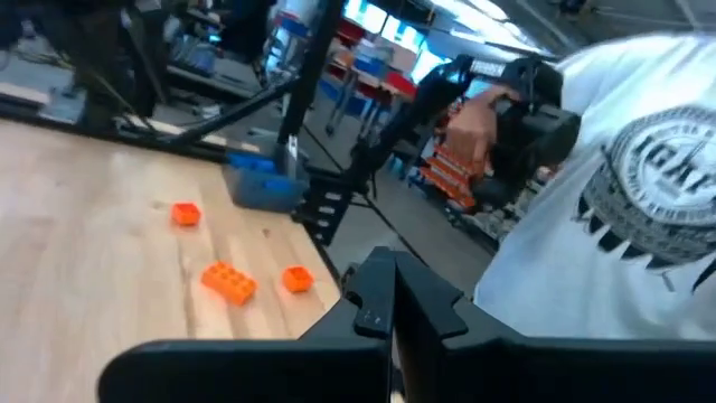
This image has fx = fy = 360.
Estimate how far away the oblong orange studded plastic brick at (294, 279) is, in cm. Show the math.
Real size: about 4.5 cm
Endpoints: (282, 279), (312, 279)
Apparent size = 312 - 282 = 30 px
Depth = focal length * real size / apparent size = 360 * 4.5 / 30 = 54.0 cm
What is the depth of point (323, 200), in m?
0.982
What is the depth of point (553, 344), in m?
0.035
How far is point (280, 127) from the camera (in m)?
0.878
